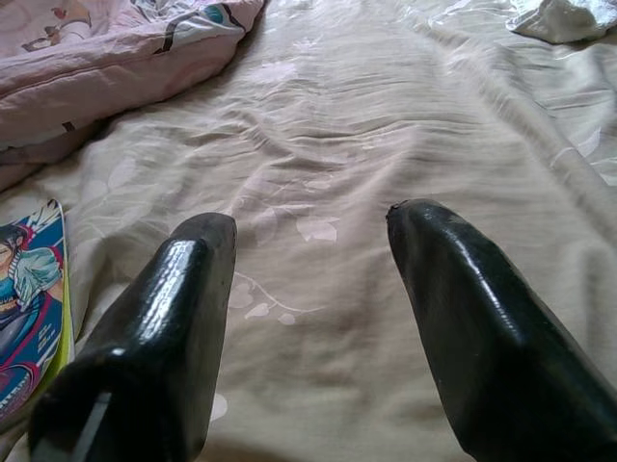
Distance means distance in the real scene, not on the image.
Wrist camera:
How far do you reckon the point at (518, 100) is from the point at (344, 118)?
The estimated distance from the point at (344, 118) to the point at (518, 100) is 170 mm.
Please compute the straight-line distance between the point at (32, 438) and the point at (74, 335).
The distance separating the point at (32, 438) and the point at (74, 335) is roughly 237 mm.
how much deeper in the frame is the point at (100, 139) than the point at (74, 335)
The offset in depth of the point at (100, 139) relative to the point at (74, 335) is 176 mm.
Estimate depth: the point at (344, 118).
The camera sees the point at (344, 118) at a depth of 400 mm.
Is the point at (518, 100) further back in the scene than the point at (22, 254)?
Yes.
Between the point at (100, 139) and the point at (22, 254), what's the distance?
The actual distance between the point at (100, 139) and the point at (22, 254) is close to 163 mm.
